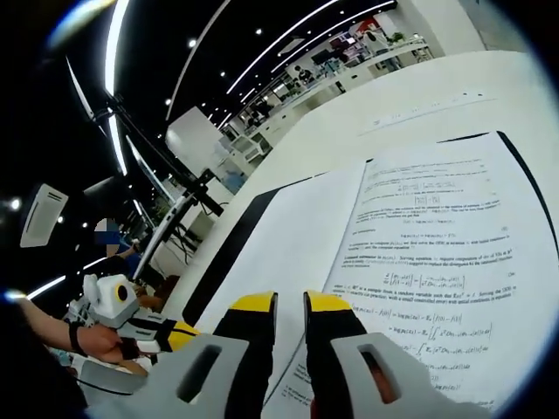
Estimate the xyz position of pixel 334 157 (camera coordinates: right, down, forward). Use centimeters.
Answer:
(8.5, -10.0, 31.0)

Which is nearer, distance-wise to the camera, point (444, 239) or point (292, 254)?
point (444, 239)

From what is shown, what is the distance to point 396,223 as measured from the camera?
129 mm

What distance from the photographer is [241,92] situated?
15.003ft

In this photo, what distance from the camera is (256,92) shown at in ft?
15.175

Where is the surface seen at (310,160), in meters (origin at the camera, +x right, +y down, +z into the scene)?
(0.051, -0.114, 0.378)

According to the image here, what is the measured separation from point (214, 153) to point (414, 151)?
449.4 centimetres

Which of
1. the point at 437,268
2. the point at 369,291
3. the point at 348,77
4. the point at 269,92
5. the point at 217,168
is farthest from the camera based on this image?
the point at 269,92

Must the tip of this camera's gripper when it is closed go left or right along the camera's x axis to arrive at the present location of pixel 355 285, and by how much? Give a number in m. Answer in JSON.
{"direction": "right", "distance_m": 0.046}

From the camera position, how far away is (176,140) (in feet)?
12.231

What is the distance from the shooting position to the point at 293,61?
4175mm

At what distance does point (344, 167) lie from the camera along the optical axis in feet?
0.826

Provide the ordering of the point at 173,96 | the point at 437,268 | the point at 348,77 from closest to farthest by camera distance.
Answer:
the point at 437,268, the point at 348,77, the point at 173,96

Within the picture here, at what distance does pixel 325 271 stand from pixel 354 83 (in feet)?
7.277

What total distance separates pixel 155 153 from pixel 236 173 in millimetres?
3646

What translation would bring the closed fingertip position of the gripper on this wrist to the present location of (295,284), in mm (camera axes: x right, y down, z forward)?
(5, 3, 36)

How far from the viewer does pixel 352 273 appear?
0.129 m

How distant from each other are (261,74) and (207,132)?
2.466 meters

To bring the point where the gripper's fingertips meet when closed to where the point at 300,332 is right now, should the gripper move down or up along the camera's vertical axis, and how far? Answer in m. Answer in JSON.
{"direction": "down", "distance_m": 0.028}

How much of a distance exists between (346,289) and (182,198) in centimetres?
45.6

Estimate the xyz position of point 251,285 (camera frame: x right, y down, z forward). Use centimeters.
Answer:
(-4.2, 8.5, 20.7)

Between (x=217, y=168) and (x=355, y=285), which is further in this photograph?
(x=217, y=168)

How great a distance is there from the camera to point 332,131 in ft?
1.375

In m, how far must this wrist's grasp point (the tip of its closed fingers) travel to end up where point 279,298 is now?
0.041

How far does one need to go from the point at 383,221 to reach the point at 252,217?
0.268m

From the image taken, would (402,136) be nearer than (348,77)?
Yes

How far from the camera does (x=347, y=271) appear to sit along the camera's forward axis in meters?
0.133
